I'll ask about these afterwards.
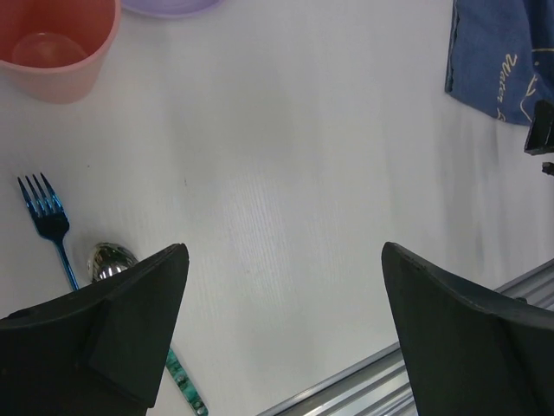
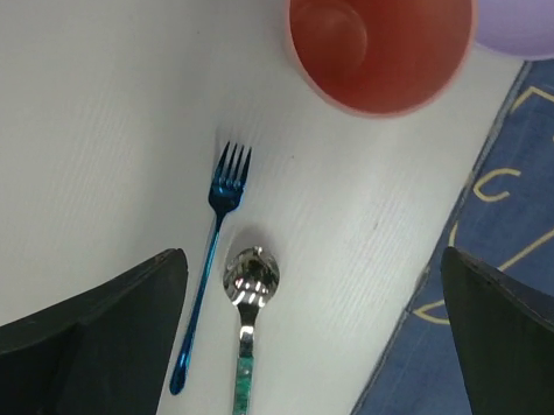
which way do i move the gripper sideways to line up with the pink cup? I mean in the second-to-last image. left
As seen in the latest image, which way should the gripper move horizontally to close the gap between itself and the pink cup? right
